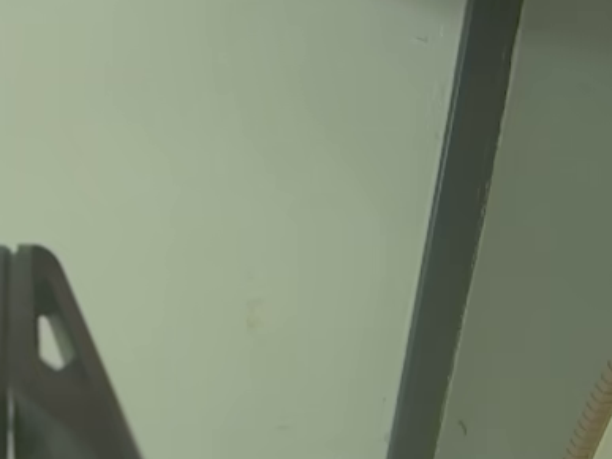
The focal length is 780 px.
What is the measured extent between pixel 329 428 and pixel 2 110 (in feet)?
1.489

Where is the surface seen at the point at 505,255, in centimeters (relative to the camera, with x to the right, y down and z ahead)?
(16.1, 2.2, 75.0)

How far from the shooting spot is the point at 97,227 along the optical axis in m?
0.611

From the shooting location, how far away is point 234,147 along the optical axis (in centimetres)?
63.7

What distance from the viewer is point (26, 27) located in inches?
20.66

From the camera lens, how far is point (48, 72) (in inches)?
21.42

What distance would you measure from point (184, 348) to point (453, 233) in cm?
25.5

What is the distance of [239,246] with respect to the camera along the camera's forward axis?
67.6 centimetres

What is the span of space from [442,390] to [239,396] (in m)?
0.204

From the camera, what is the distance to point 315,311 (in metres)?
0.739

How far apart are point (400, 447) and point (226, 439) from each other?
18.7 cm

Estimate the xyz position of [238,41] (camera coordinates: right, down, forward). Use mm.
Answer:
(-50, -140, 602)

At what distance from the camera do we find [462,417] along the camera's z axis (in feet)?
2.682

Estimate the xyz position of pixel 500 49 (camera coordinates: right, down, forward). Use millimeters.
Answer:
(146, -142, 701)

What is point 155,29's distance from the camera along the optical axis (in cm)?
56.8

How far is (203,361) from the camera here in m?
0.710
